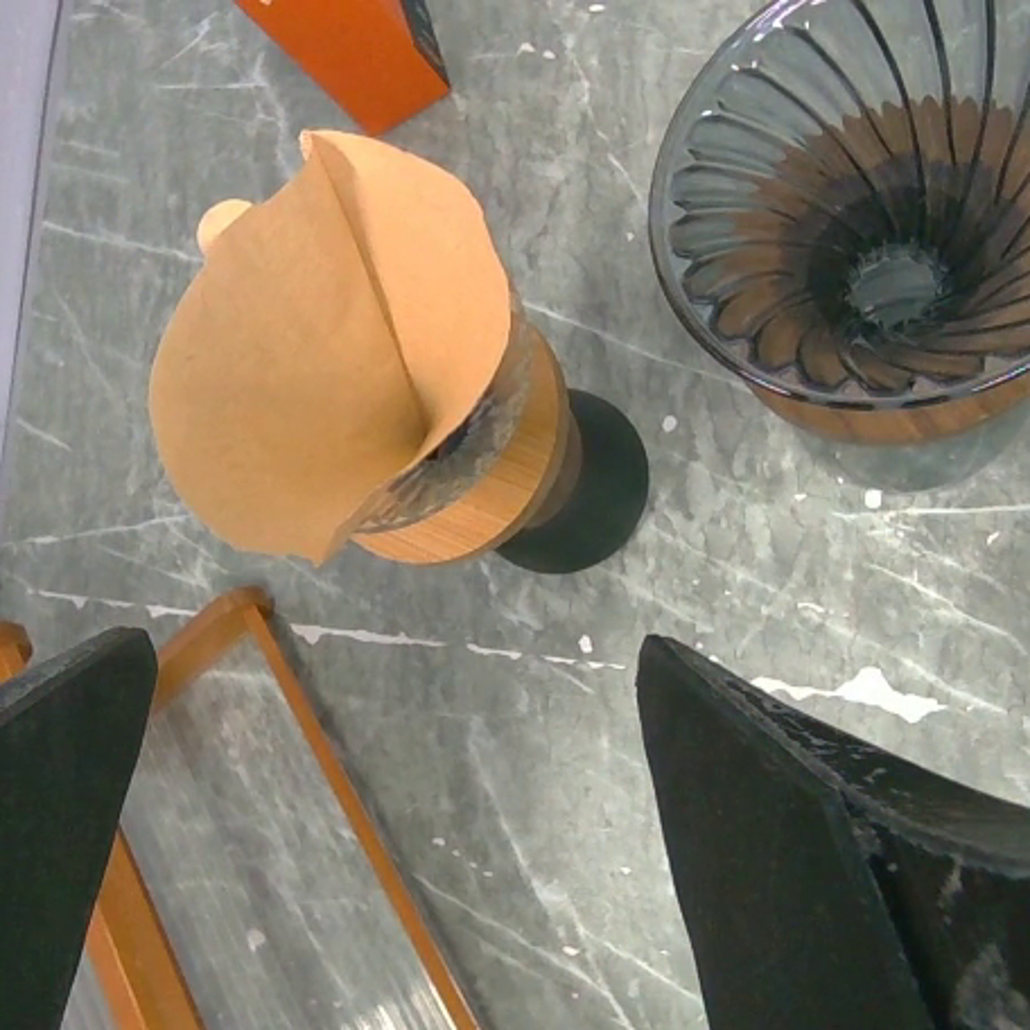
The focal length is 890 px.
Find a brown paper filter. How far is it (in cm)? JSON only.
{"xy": [335, 337], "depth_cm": 27.3}
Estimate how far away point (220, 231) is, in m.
0.229
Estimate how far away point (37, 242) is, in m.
0.659
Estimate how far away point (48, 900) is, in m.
0.110
